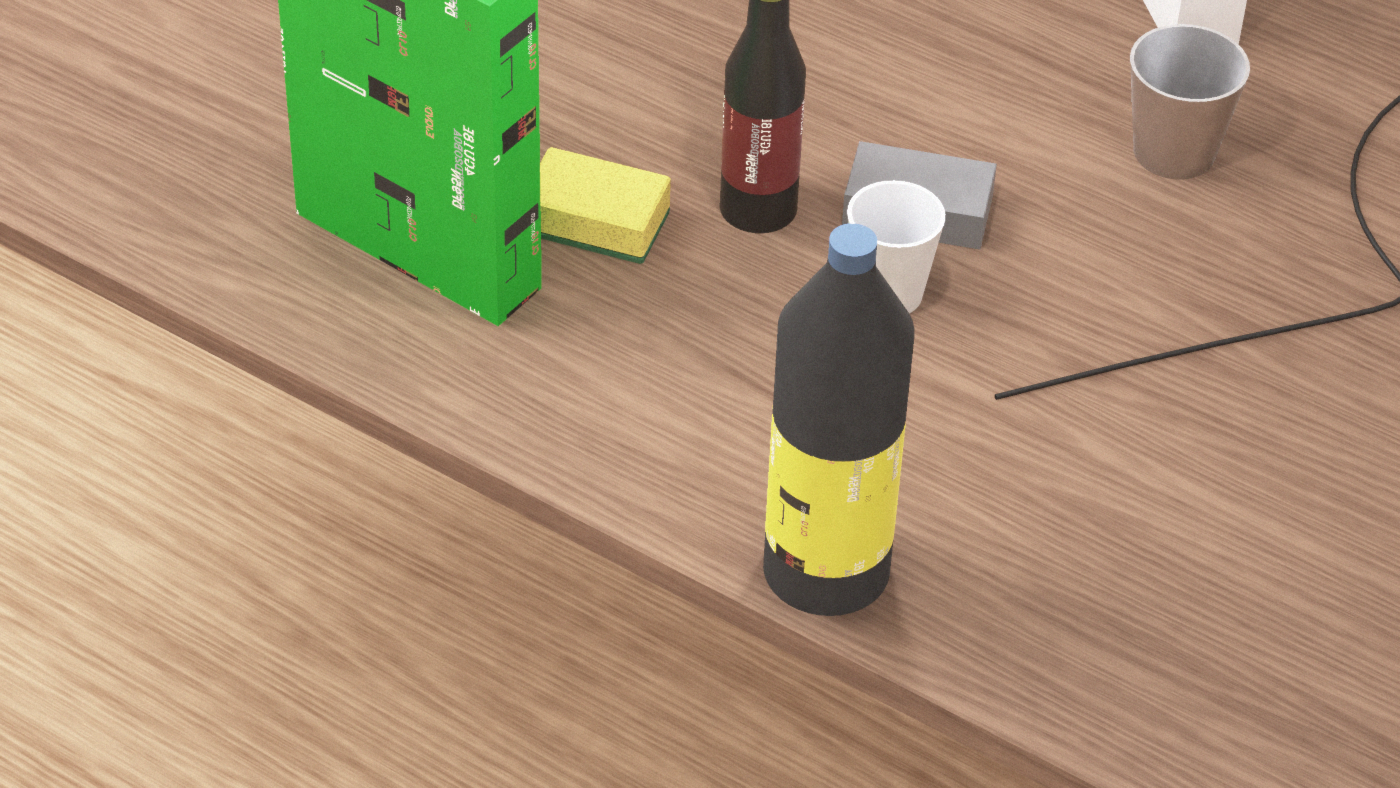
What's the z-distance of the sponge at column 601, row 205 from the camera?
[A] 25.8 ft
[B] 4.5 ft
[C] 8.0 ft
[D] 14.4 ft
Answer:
C
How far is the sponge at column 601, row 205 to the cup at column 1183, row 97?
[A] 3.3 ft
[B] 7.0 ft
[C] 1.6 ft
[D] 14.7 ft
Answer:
C
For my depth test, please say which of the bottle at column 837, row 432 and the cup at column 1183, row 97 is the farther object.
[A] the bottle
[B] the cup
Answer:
B
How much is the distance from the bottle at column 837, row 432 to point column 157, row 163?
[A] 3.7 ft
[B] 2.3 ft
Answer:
B
